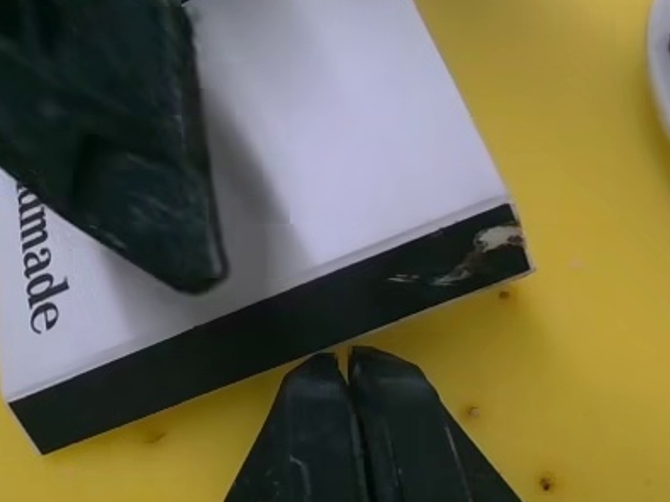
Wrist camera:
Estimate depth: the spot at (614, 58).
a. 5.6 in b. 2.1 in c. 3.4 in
a. 5.6 in
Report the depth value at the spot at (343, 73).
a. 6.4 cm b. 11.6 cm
b. 11.6 cm
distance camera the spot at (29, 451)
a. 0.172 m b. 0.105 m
b. 0.105 m
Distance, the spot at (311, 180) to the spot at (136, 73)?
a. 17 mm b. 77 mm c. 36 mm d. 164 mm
c. 36 mm
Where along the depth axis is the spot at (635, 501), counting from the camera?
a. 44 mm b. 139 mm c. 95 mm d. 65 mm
c. 95 mm
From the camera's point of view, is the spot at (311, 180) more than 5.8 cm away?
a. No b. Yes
b. Yes
